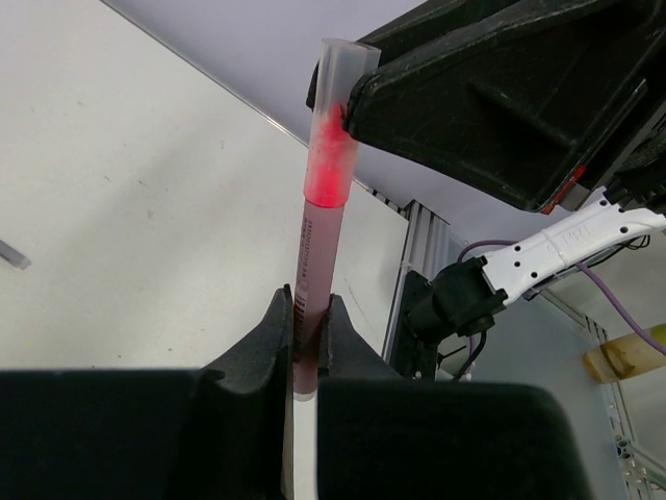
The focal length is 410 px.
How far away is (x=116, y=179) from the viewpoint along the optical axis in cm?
47.3

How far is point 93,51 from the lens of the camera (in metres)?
0.564

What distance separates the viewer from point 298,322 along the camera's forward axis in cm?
11.0

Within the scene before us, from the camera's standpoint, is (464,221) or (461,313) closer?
(461,313)

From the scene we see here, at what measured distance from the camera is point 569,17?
0.100 meters

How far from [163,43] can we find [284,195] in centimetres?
33.3

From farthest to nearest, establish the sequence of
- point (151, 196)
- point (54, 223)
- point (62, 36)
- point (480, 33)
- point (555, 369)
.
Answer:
point (555, 369), point (62, 36), point (151, 196), point (54, 223), point (480, 33)

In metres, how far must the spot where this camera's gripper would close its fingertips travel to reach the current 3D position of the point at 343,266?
0.453

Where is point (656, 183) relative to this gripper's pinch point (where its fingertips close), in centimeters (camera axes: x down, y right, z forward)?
(-5.5, 18.3, 7.0)

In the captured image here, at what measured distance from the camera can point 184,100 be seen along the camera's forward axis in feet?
1.999

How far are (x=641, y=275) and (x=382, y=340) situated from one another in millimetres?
610

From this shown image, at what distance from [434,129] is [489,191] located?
37 millimetres

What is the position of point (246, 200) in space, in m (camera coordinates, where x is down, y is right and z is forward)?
(-0.073, -0.119, 0.567)

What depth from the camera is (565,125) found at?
124 mm

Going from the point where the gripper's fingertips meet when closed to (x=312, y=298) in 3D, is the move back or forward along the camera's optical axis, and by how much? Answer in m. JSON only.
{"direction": "back", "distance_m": 0.025}

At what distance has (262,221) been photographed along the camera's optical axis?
56.2cm

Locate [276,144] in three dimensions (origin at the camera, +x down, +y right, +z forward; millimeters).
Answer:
(-179, -91, 672)

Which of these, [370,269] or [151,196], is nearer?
[151,196]

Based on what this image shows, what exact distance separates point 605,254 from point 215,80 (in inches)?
28.58

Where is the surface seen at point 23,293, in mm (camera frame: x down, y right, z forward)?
(36, -275, 359)

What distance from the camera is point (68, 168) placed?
44.8 cm

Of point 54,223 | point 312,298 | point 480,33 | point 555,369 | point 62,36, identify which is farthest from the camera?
point 555,369

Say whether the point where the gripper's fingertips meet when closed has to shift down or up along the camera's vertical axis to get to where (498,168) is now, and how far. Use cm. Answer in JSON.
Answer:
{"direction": "up", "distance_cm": 4.5}

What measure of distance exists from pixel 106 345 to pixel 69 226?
0.134 meters

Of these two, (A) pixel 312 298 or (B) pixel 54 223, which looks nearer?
(A) pixel 312 298

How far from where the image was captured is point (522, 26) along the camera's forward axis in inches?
3.87

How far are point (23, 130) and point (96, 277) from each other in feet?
0.641
